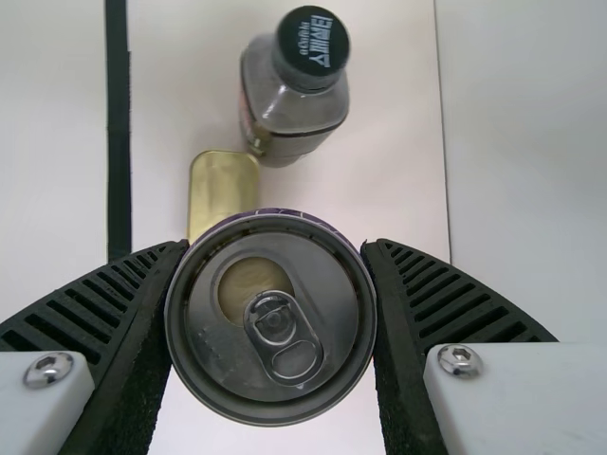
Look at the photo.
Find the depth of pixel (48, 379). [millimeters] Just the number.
61
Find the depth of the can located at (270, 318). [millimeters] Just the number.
95
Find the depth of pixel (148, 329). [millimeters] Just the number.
81
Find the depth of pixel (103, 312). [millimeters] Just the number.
84
